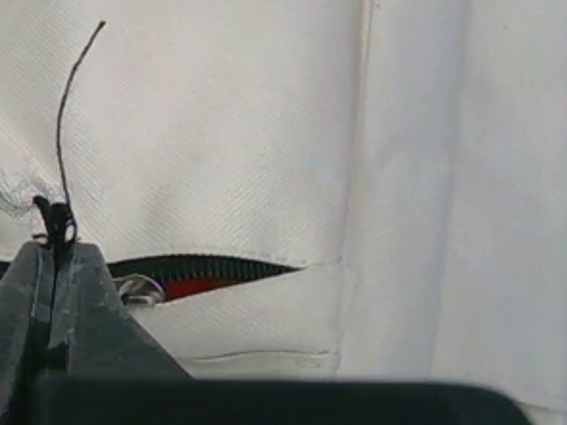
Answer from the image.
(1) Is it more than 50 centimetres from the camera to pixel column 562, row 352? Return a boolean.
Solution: false
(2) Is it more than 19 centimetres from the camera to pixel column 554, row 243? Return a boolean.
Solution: true
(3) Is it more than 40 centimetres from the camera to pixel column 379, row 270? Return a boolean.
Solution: false
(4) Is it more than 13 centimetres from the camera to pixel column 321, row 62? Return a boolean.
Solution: true
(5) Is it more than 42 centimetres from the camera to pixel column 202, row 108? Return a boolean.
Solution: false
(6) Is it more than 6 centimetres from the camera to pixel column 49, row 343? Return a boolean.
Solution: true
